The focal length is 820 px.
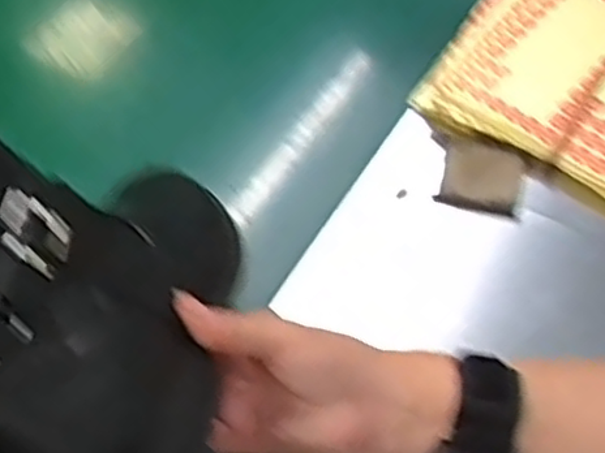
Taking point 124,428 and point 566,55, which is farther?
point 566,55

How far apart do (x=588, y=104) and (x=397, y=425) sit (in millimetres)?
295

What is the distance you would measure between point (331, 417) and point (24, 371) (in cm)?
16.4

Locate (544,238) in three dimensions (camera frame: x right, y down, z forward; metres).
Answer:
(0.163, 0.008, 0.549)

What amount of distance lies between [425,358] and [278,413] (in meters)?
0.083

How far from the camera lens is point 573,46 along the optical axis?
611 millimetres

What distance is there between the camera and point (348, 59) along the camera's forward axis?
103.29 inches

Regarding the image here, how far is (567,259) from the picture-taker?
0.542 metres

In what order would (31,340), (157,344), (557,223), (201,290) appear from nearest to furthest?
1. (31,340)
2. (157,344)
3. (201,290)
4. (557,223)

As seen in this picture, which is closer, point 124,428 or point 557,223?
point 124,428

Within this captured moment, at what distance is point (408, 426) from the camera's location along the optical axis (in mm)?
419

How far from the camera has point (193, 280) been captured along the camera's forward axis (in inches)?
15.96

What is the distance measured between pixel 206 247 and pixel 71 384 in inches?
5.16

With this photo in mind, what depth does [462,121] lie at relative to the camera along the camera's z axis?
0.600 metres

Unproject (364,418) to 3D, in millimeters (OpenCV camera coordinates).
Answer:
(32, 99, 417)

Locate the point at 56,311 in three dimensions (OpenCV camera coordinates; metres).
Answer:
(-0.100, 0.035, 0.335)

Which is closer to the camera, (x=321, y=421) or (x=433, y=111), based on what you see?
(x=321, y=421)

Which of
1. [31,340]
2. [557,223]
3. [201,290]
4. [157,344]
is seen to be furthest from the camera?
[557,223]

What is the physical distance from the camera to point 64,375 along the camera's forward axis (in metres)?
0.326

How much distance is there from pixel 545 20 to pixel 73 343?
0.455 meters

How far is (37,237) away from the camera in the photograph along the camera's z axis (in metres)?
0.333

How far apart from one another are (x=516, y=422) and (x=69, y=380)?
22.8 centimetres

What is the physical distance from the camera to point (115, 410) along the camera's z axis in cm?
33.6
